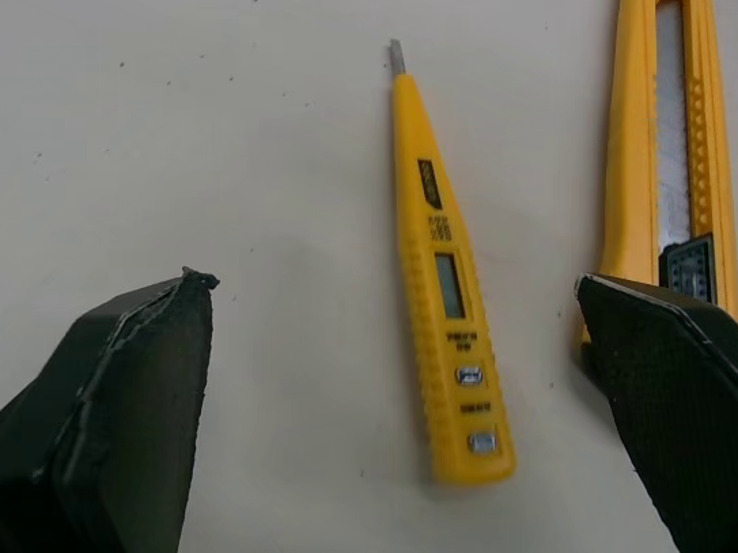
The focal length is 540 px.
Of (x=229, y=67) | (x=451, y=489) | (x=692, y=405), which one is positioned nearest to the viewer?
(x=692, y=405)

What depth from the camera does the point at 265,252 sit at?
5.59 inches

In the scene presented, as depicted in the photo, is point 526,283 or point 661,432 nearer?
point 661,432

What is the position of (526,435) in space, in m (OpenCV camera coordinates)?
(0.035, 0.036, 0.119)

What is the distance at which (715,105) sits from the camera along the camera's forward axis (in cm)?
15.3

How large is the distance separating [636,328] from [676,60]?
0.123m

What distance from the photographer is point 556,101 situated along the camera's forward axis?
0.156 metres

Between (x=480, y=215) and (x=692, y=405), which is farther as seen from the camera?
(x=480, y=215)

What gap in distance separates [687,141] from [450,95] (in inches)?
2.76

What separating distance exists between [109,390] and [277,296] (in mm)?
77

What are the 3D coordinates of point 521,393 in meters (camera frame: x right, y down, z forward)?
(0.035, 0.027, 0.124)

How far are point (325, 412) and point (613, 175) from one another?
0.100 meters

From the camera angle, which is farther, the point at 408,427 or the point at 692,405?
the point at 408,427

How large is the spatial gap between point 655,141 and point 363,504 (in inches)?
4.93

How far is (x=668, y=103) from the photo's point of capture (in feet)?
0.512

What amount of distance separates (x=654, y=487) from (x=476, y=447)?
4.1cm

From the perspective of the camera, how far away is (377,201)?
14.5cm

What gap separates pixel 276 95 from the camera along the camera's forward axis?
16.0cm

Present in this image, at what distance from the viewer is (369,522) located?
11.7cm

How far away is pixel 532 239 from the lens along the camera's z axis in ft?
0.455

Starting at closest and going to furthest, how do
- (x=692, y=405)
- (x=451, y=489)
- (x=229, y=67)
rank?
(x=692, y=405) < (x=451, y=489) < (x=229, y=67)

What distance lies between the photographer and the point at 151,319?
0.073 metres

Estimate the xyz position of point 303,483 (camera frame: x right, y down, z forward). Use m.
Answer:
(-0.015, 0.046, 0.120)
